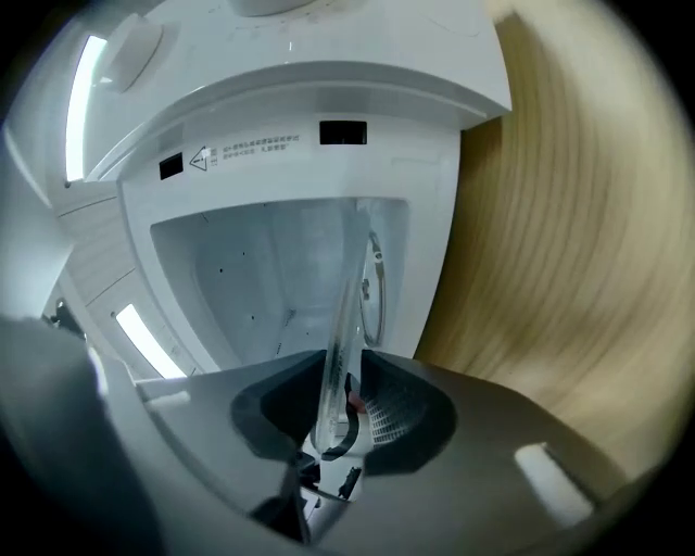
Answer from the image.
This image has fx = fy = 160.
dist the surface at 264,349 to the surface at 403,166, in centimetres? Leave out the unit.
32
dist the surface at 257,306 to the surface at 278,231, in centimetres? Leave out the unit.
15
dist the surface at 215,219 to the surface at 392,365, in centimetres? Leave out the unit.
21
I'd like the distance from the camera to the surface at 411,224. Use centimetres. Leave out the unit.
8
